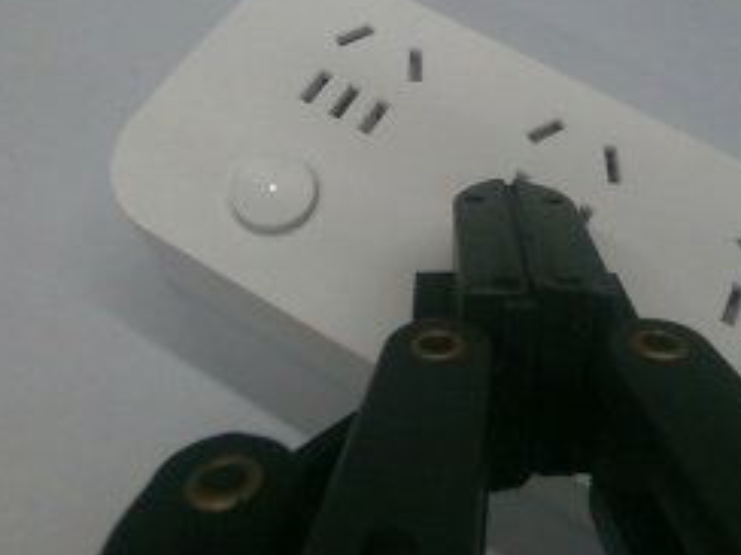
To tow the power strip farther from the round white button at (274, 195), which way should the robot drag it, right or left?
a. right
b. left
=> a
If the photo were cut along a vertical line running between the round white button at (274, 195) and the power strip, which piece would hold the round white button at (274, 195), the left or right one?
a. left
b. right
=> a
